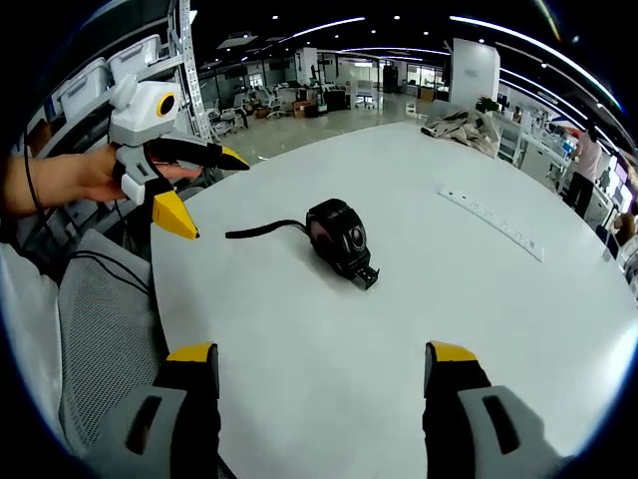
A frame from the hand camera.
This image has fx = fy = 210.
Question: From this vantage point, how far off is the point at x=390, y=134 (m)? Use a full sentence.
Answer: The point at x=390, y=134 is at a depth of 0.721 m.

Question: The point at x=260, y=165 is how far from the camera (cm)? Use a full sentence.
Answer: Measured from the camera, the point at x=260, y=165 is 56.6 cm away.

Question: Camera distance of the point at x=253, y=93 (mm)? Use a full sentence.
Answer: The range from the camera to the point at x=253, y=93 is 4098 mm.

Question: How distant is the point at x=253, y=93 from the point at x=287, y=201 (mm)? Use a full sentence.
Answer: The estimated distance from the point at x=253, y=93 to the point at x=287, y=201 is 5543 mm.

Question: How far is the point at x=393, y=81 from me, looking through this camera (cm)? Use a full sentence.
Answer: The distance between the lens and the point at x=393, y=81 is 433.5 cm.

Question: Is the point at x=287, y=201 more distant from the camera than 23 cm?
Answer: Yep

